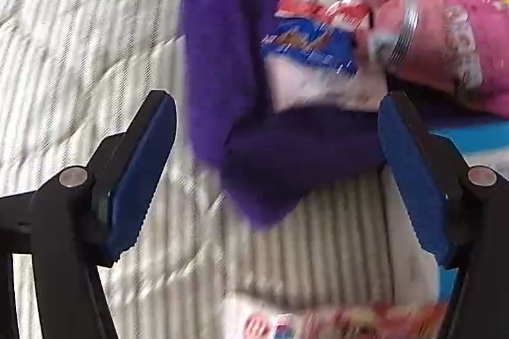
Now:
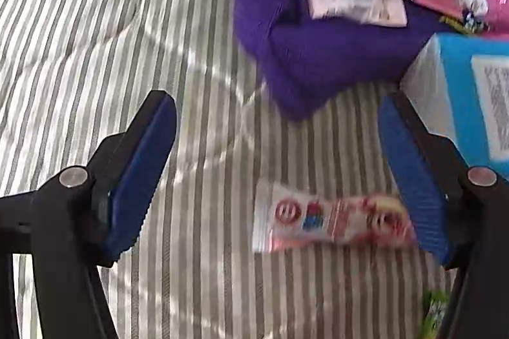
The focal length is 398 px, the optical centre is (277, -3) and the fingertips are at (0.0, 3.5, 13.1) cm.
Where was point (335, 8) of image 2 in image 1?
[304, 96]
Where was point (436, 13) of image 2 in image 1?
[423, 87]
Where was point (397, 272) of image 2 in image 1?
out of view
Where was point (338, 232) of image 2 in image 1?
out of view
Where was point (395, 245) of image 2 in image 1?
out of view
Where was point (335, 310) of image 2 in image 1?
out of view
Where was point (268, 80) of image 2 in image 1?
[230, 186]
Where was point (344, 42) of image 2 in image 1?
[316, 136]
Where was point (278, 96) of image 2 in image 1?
[242, 204]
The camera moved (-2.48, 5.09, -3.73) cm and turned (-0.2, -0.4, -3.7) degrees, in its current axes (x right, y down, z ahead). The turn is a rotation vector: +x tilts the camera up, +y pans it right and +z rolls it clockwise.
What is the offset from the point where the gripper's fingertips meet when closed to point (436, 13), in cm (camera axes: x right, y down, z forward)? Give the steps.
Match in image 1: (423, 87)
Lens distortion: large, but it has little effect on this depth
Without the rotation = (423, 87) rotated by (0.2, 0.4, 3.7) degrees = (420, 95)
Parallax in y = 95 - 13 = 82 px
Pixels from centre = 95 - (-3) = 98 px
Depth = (focal length * move down - pixels from centre * move ahead) / parallax = (398 * 5.09 - 98 * (-3.73)) / 82 = (2025.82 - (-365.54)) / 82 = 2391.36 / 82 = 29.2 cm
Right of the camera: about 12.5 cm
Down from the camera: about 1.2 cm
Offset = (right, down, depth) - fingertips = (12.5, 1.2, 29.2) - (0.0, 3.5, 13.1) = (12.5, -2.3, 16.1) cm
Between the fingers? no
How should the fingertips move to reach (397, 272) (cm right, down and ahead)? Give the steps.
Match in image 1: out of view, so can't triangulate
Depth by eye: about 17.7 cm
Right of the camera: about 6.8 cm
Down from the camera: about 15.5 cm
Offset = (right, down, depth) - fingertips = (6.8, 15.5, 17.7) - (0.0, 3.5, 13.1) = (6.8, 12.0, 4.6) cm
Between the fingers? no
